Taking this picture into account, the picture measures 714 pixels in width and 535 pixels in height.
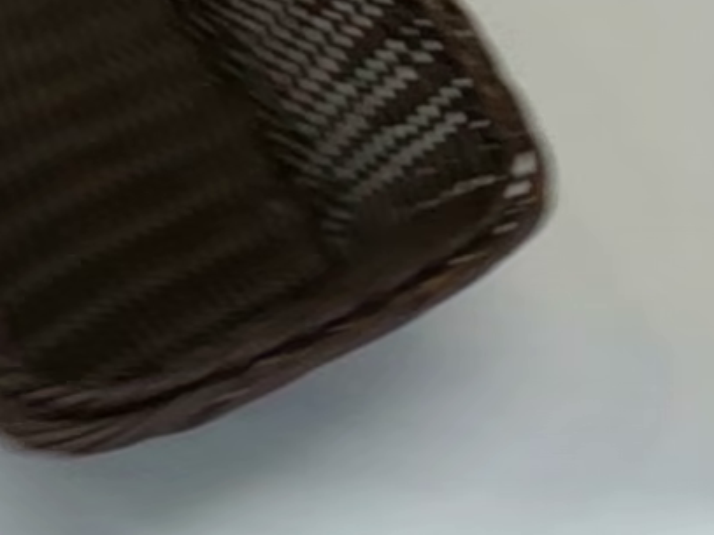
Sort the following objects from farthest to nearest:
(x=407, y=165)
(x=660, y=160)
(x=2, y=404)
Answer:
(x=660, y=160) > (x=407, y=165) > (x=2, y=404)

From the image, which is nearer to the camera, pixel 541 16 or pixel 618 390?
pixel 618 390

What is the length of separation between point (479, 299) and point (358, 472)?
9.0cm

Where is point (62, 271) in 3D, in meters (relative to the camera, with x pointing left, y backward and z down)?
(0.102, -0.387, 0.001)

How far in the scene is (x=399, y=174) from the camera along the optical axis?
39.7cm

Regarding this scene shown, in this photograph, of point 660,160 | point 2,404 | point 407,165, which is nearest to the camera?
point 2,404

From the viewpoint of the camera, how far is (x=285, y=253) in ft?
1.366

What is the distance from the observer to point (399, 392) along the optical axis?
1.364 feet

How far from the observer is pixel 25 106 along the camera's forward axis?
1.352 feet

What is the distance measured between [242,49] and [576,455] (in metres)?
0.200

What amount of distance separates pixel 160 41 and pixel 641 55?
22.3 cm

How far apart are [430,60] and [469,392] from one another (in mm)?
124

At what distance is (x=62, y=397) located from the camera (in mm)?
276

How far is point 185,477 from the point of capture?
0.377 meters

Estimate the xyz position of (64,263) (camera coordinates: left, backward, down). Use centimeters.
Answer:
(10.2, -38.8, -0.1)

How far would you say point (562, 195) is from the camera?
47.9cm

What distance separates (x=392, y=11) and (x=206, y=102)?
0.086 metres

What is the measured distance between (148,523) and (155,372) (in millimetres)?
104

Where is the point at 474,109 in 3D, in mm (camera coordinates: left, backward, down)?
(-37, -372, -51)

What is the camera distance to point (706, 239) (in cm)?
49.0

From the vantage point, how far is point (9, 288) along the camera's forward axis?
0.378m

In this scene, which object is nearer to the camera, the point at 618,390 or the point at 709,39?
the point at 618,390

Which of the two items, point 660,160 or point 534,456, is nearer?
point 534,456
